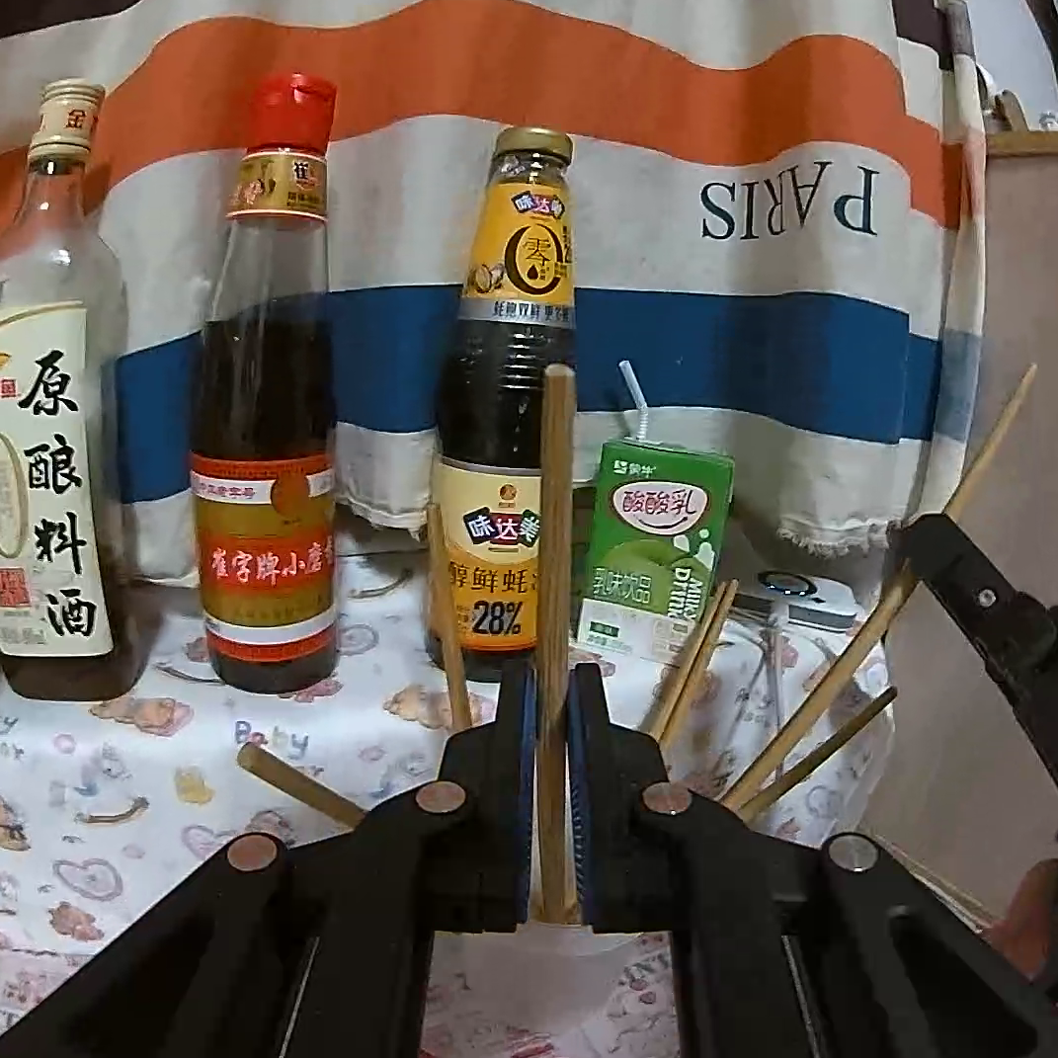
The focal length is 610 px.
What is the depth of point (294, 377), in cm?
21.6
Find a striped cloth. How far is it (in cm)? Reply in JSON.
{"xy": [745, 42], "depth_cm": 25.2}
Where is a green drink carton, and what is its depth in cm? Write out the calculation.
Position in the image: (663, 502)
Endpoints: (589, 541), (715, 562)
Span in the image = √((715 - 589)² + (562 - 541)²) = 128 px
Real span ≈ 6.3 cm
Distance from the camera = focal length · real span / span in the image = 610 · 6.3 / 128 = 30.0 cm
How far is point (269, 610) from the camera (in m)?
0.225
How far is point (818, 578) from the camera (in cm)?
39.6
